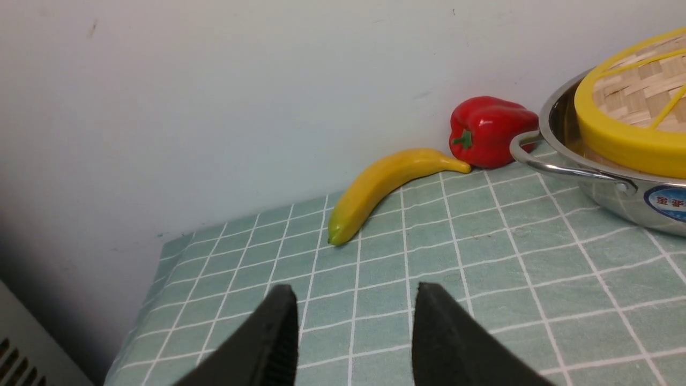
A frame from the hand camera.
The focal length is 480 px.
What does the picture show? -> A gripper's dark fingers face a green tabletop with a yellow banana, a red pepper, and a metal pan holding a yellow-rimmed woven item.
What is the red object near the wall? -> A red bell pepper
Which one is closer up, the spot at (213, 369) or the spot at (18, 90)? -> the spot at (213, 369)
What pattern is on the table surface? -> A grid of pale lines
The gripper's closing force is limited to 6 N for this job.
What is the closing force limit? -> The closing force limit is 6 N.
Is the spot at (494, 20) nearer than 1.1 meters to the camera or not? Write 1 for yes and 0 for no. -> 1
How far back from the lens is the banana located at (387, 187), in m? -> 0.536 meters
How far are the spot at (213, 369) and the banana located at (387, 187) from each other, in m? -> 0.464 meters
